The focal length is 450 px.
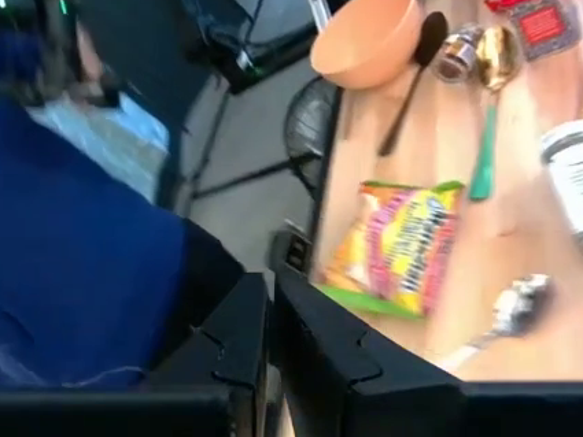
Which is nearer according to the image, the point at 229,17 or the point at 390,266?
the point at 390,266

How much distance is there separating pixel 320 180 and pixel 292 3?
9.634 feet

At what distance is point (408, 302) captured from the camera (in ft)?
1.286

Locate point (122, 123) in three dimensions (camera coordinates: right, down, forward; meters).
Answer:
(-1.014, -0.569, 2.578)

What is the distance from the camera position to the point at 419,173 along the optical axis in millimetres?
502

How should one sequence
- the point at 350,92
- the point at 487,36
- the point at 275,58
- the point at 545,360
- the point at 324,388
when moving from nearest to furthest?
the point at 324,388 < the point at 545,360 < the point at 487,36 < the point at 350,92 < the point at 275,58

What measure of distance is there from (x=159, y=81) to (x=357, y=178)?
9.277 feet

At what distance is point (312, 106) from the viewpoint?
1.333m

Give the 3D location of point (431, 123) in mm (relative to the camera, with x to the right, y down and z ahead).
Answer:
(156, -107, 528)

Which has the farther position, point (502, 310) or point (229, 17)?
point (229, 17)

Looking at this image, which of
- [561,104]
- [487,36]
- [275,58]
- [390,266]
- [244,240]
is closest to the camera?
[390,266]

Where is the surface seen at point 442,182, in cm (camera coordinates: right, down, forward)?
(15.2, -3.6, 47.7)

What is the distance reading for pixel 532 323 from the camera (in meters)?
0.354

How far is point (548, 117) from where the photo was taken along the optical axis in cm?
44.1

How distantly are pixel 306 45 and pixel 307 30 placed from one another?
0.129 ft

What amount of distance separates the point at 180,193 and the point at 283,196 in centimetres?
95.9

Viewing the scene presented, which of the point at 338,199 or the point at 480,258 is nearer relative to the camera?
the point at 480,258

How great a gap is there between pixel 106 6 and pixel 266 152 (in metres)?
1.521

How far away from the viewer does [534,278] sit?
1.151ft

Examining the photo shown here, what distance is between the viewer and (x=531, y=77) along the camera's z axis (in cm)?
47.6

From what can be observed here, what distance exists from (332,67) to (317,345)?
59.5 cm

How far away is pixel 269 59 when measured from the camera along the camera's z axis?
86.2cm

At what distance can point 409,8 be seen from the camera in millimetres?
543
